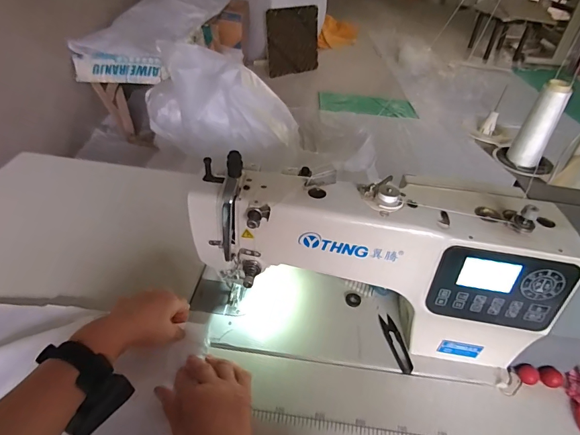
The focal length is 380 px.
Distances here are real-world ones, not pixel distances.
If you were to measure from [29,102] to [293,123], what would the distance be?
4.352ft

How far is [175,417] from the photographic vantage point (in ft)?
1.41

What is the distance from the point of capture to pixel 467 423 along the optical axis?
0.49 meters

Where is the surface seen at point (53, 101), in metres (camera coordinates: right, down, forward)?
(-1.268, -0.624, 2.047)

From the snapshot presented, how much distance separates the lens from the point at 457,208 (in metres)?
0.46

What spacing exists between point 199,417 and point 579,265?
451 mm

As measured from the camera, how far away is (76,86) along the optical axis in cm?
216.1

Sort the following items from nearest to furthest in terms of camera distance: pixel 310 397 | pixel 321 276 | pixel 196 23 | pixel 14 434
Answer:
pixel 14 434 → pixel 310 397 → pixel 321 276 → pixel 196 23

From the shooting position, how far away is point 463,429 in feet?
1.59

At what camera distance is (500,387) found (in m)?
0.53

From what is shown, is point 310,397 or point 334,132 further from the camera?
point 334,132

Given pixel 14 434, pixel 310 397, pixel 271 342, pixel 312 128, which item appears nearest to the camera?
pixel 14 434

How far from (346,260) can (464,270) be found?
136 millimetres

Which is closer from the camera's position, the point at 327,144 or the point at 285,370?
the point at 285,370

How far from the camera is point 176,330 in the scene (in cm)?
51.2

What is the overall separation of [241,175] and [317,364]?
274 mm

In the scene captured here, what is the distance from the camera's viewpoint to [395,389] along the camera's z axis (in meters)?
0.52

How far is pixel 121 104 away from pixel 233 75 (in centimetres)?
91.6

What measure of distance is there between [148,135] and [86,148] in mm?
393

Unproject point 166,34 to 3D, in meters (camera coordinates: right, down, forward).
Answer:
(-0.750, -1.114, 2.327)

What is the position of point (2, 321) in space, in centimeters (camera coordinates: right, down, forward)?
(-40.4, 14.6, 53.7)

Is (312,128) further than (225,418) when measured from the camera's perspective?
Yes

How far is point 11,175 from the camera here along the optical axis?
79.7 centimetres
